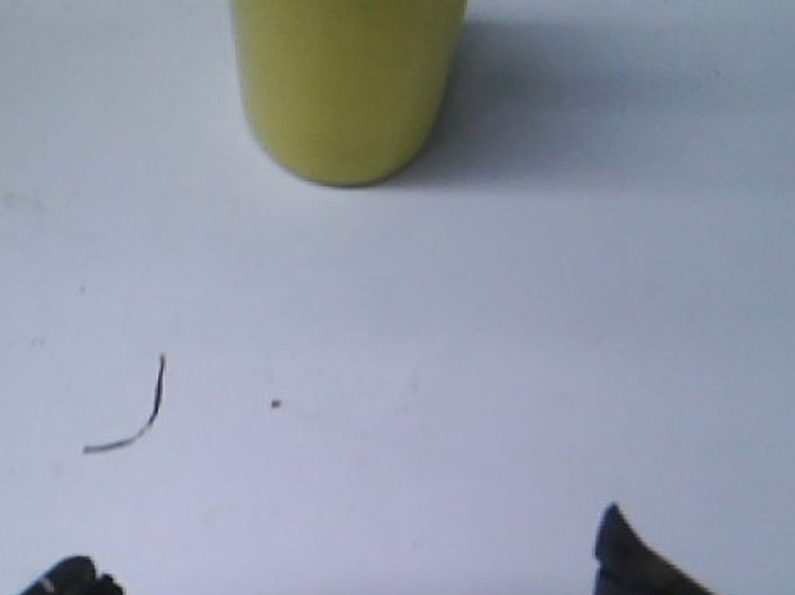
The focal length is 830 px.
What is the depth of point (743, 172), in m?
0.274
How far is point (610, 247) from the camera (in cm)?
26.4
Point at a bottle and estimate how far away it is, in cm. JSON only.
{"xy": [343, 84], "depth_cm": 21.3}
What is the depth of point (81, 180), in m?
0.263
